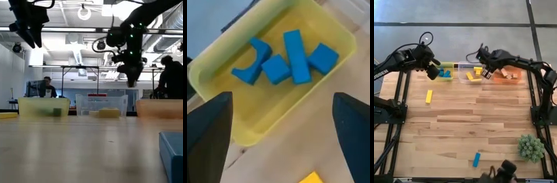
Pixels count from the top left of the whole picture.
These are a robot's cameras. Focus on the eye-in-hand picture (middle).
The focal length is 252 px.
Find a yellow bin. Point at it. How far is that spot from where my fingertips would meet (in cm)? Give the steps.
Where the fingertips would meet: at (287, 105), depth ≈ 11.0 cm
Yellow bin: at (247, 106), depth ≈ 36.1 cm
Ahead = object depth − fingertip depth = 36.1 − 11.0 = 25.1 cm
Right of the fingertips ≈ -3.4 cm
Down from the fingertips ≈ 4.6 cm
Distance = √(ahead² + right² + down²) = √(25.1² + (-3.4)² + 4.6²) = 25.7 cm
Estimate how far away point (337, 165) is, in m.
0.32
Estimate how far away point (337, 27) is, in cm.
30.9
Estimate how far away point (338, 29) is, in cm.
31.0
